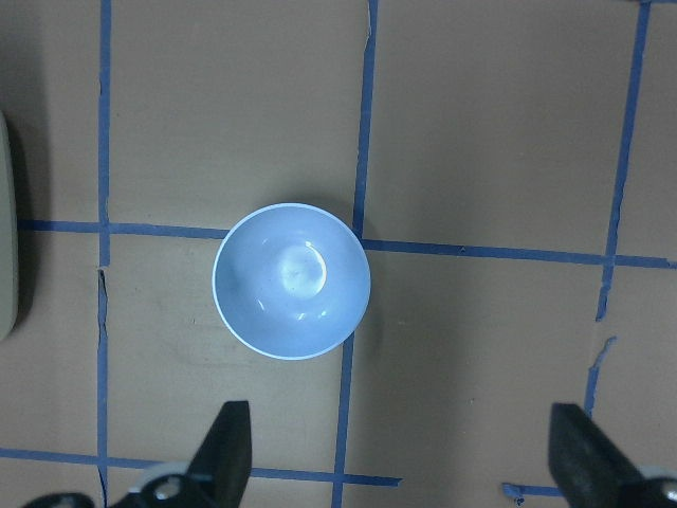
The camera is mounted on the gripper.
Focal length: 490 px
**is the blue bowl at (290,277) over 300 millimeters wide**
Nope

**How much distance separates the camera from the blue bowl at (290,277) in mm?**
470

